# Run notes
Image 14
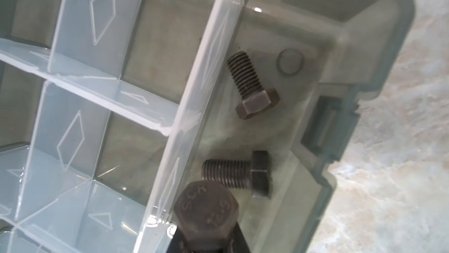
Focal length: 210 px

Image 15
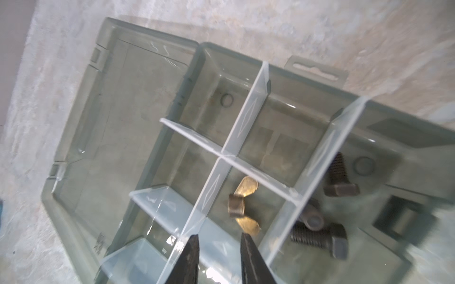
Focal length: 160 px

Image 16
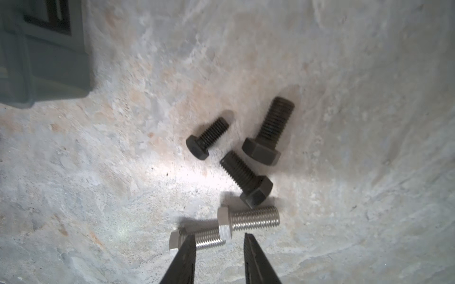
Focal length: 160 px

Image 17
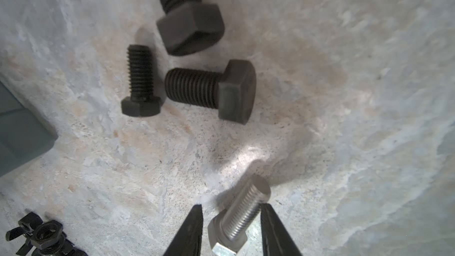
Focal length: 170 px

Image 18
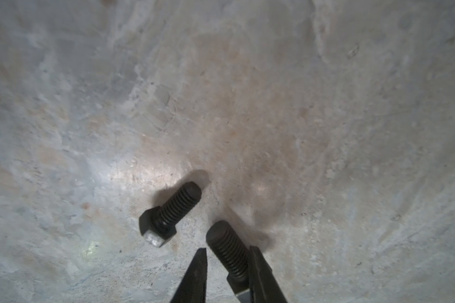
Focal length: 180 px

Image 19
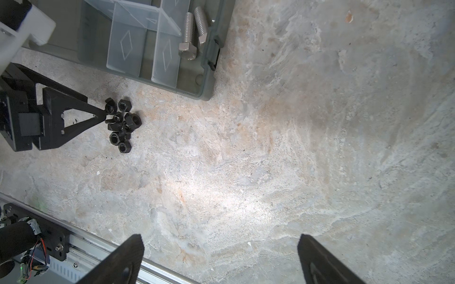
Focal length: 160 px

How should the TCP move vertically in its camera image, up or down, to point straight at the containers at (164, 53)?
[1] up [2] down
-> [1]
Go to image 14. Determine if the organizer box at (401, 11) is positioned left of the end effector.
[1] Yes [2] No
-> [2]
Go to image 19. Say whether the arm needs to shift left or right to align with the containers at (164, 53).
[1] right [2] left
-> [2]
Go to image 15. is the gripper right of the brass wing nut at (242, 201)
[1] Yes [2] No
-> [2]
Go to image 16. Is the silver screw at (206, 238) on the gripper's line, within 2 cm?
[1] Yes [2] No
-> [2]
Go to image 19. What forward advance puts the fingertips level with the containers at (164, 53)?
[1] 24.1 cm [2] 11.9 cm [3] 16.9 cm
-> [3]
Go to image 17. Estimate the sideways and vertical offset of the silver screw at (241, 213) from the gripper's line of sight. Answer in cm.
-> Right: 0.7 cm, then up: 0.1 cm
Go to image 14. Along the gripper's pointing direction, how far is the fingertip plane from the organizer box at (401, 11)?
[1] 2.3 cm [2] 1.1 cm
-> [1]
